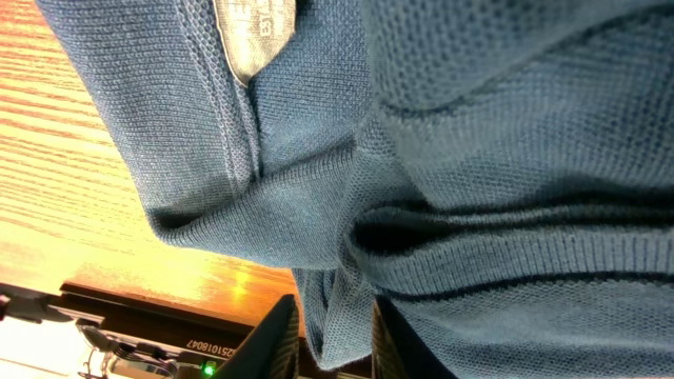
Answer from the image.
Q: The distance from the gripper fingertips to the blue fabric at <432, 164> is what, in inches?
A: 2.1
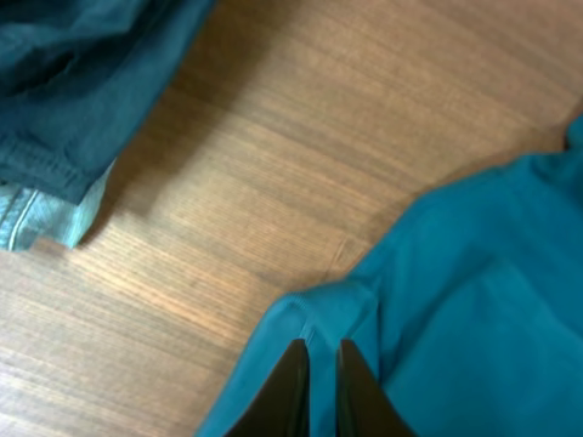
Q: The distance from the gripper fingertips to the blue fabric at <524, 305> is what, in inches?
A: 9.7
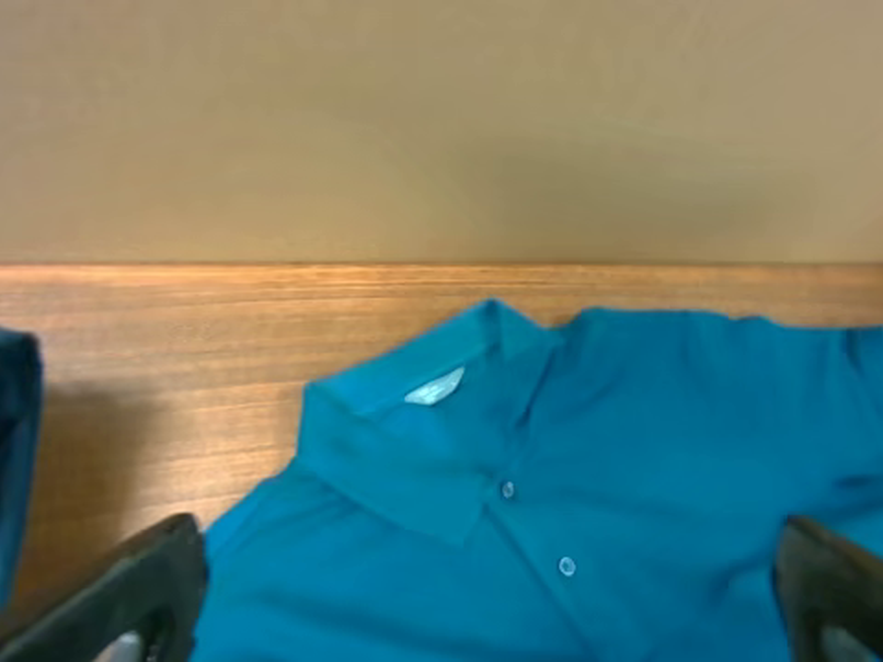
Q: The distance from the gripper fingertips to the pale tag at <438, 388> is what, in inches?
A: 13.0
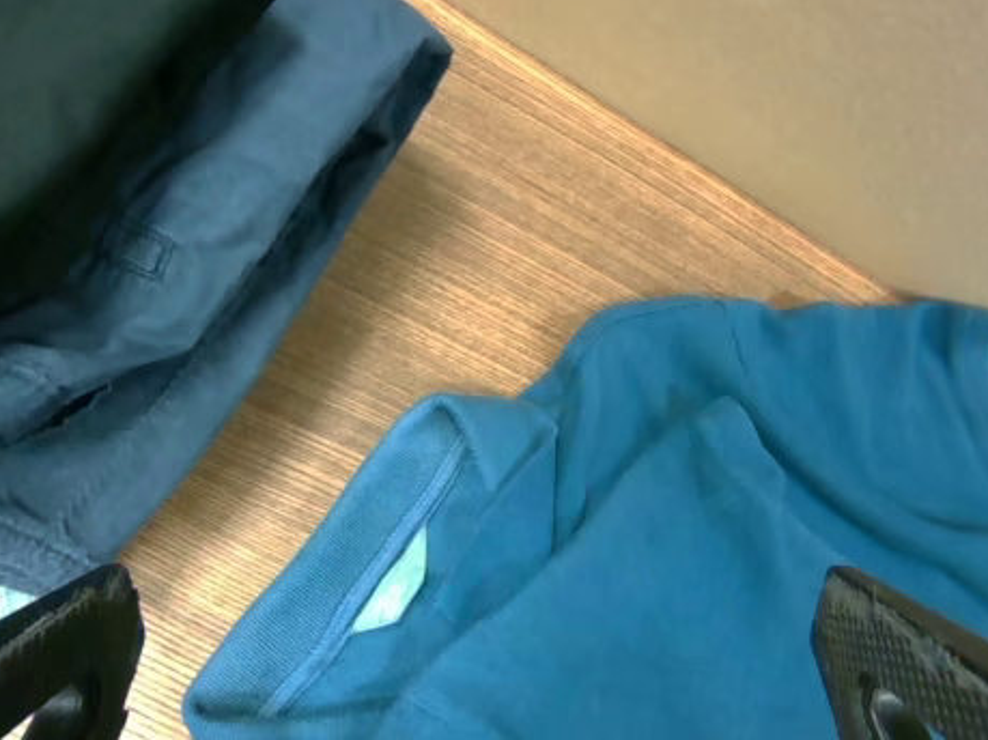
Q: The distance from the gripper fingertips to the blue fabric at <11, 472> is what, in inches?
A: 6.9
